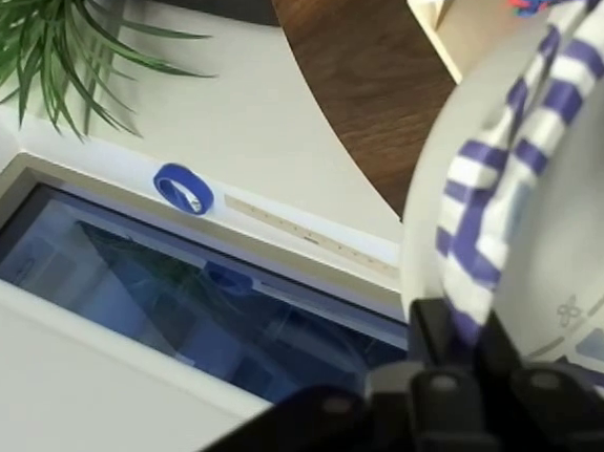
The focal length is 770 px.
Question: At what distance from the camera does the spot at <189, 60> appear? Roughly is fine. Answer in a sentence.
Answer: That's 1.2 meters.

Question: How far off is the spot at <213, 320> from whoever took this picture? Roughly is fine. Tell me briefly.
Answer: Roughly 1.4 meters.

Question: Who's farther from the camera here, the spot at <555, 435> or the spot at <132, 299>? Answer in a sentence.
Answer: The spot at <132, 299>, it's more distant.

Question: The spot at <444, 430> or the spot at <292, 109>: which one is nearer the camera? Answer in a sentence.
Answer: The spot at <444, 430> is closest.

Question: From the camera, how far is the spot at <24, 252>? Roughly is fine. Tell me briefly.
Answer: Around 1.4 meters.

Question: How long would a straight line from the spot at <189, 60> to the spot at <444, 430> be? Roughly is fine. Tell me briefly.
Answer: 1.2 meters or so.

